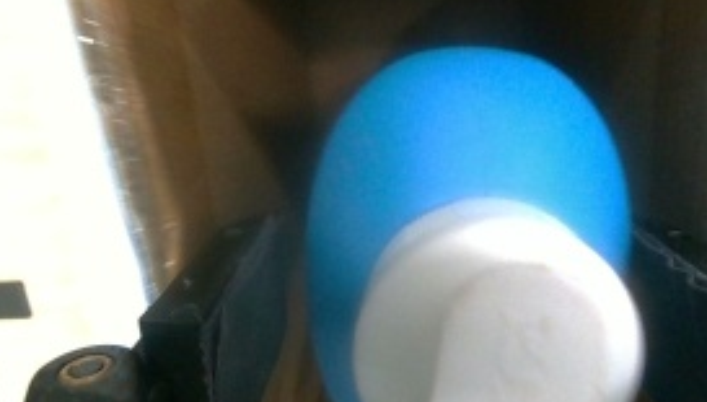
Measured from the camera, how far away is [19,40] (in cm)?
26.5

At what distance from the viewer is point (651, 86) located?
11.2cm

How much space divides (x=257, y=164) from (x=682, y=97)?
0.322 feet

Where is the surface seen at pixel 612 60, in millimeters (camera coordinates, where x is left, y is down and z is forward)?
(-63, -34, 133)

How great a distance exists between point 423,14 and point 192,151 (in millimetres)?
155

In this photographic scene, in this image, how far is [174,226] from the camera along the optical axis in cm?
8.1

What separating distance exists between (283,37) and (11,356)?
9.81 inches

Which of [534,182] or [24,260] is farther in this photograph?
[24,260]

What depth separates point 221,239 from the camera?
0.093 m

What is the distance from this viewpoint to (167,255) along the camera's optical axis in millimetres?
80

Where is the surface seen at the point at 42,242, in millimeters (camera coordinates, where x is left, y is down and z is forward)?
(158, 21, 296)

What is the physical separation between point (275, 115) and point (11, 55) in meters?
0.165

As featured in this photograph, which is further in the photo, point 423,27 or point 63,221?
point 63,221

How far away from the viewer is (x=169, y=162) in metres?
0.099

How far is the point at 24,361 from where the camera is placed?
0.319 meters

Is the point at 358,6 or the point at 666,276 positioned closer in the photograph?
the point at 666,276

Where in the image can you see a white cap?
(477, 294)

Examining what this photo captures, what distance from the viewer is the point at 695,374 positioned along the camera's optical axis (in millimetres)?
73
